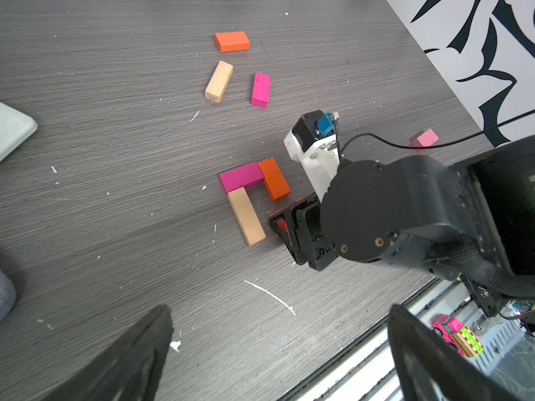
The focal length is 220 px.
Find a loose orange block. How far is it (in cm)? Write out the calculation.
Position in the image: (231, 41)
Edges: (215, 42), (249, 40)
Size in pixels = √((249 - 215)² + (42 - 40)²) = 34 px
True size ≈ 6.5 cm
Depth = focal length × true size / size in pixels = 220 × 6.5 / 34 = 42.1 cm
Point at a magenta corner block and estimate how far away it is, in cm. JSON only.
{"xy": [242, 175], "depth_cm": 32.6}
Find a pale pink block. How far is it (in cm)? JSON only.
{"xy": [425, 139], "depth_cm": 47.9}
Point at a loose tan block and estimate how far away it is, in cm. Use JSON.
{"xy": [218, 81], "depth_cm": 37.6}
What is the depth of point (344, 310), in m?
0.31
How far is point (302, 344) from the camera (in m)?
0.28
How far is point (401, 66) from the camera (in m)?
0.58
